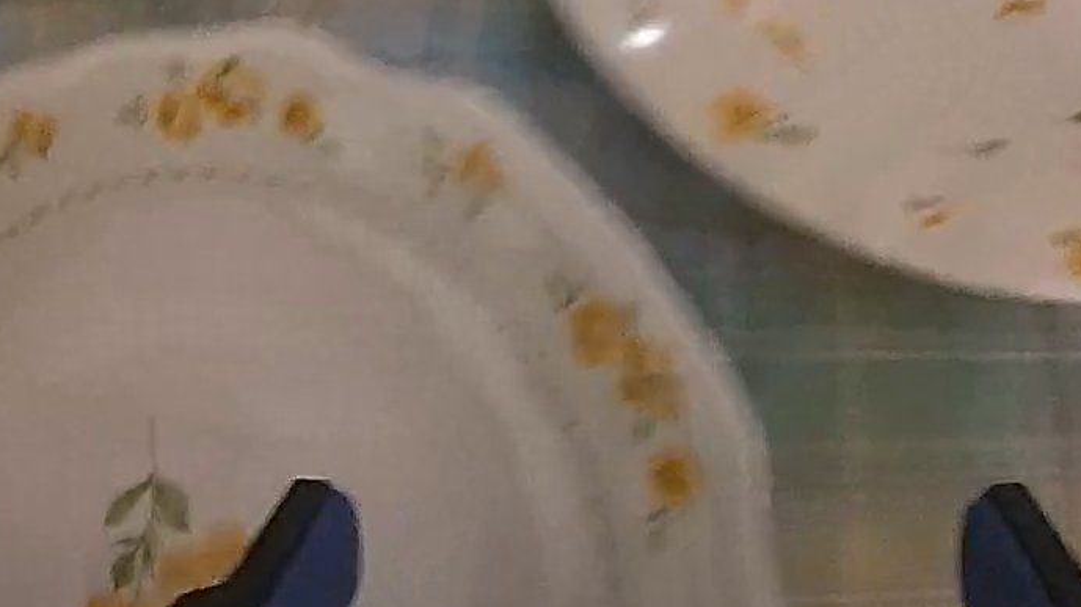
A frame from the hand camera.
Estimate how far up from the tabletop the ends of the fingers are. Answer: 4.3cm
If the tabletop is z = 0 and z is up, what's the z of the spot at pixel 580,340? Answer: 2.7cm
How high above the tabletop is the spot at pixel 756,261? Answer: 0.0cm
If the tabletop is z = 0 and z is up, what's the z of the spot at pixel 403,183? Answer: 2.4cm
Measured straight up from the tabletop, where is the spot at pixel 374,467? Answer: 0.0cm
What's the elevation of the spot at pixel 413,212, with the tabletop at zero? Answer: 2.2cm
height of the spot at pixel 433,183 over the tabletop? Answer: 2.7cm
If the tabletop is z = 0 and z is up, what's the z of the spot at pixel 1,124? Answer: 3.1cm
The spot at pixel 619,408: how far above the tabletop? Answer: 2.8cm
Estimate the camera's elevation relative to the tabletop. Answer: 17.6cm
